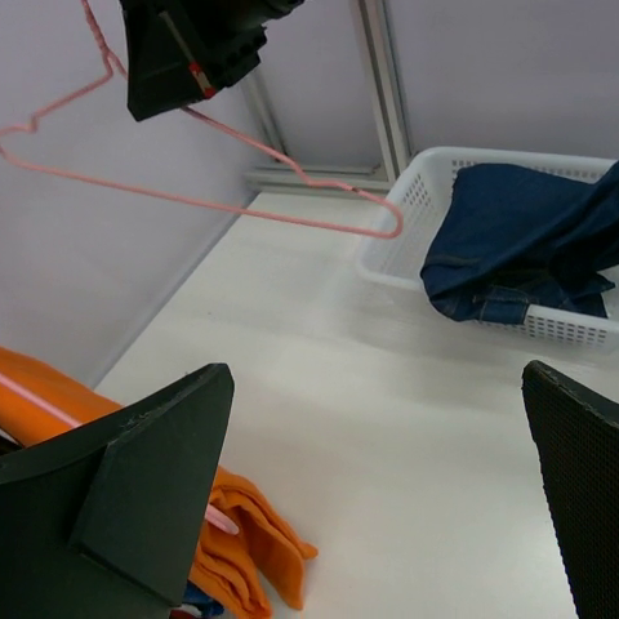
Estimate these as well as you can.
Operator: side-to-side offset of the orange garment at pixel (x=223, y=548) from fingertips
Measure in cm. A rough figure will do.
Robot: 10cm to the left
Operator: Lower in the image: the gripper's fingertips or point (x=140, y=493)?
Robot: Point (x=140, y=493)
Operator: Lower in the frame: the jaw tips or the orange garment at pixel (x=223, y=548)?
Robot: The orange garment at pixel (x=223, y=548)
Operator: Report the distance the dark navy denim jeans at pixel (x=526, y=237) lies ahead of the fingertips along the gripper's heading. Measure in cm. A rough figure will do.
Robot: Around 30cm
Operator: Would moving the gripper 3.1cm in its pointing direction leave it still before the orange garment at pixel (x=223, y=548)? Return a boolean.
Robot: False
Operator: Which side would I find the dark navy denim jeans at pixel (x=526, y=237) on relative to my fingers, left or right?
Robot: Right
